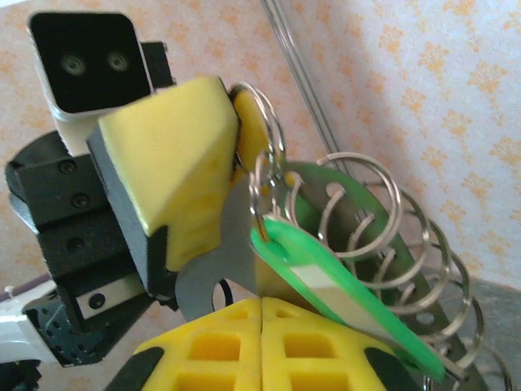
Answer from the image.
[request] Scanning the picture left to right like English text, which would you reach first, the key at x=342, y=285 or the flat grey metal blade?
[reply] the flat grey metal blade
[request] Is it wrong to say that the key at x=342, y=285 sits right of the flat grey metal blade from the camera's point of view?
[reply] no
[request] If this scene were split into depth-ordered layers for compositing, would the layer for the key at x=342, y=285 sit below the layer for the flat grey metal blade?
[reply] no
